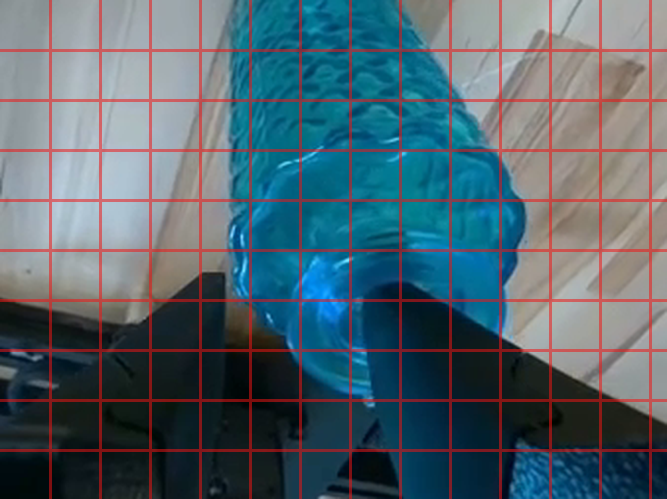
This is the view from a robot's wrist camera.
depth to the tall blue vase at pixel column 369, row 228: 97 mm
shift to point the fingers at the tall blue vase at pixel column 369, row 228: Right 9 mm, up 17 mm
